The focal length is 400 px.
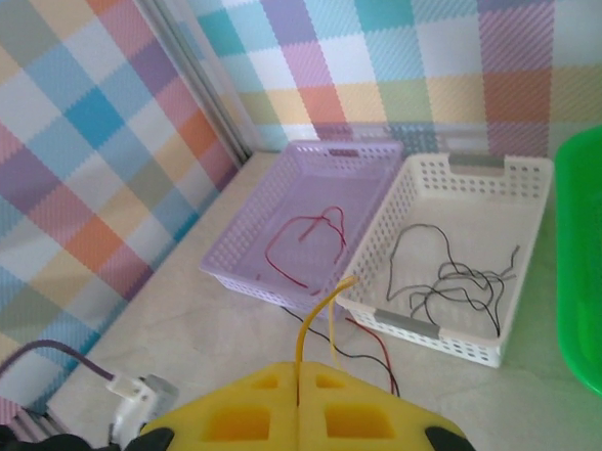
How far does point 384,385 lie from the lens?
51.2cm

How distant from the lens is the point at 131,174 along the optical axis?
0.839 metres

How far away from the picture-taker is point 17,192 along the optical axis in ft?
2.215

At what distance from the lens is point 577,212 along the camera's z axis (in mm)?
514

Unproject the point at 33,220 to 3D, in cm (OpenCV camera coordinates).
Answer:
(-47.7, -0.9, 70.0)

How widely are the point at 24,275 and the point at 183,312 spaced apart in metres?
0.289

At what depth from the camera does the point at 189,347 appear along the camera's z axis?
676mm

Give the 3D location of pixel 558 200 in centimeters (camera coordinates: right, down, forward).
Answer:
(30.9, -2.9, 48.7)

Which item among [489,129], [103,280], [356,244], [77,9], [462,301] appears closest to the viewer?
[462,301]

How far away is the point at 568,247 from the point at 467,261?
0.508ft

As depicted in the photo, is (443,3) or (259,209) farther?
(259,209)

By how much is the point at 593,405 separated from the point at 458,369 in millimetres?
133

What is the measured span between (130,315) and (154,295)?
60 mm

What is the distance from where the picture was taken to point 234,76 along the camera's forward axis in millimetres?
872

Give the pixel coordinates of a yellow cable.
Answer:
[321, 308]

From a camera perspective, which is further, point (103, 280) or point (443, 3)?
point (103, 280)

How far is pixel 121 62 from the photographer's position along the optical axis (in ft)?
2.587

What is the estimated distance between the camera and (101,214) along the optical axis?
80.0cm
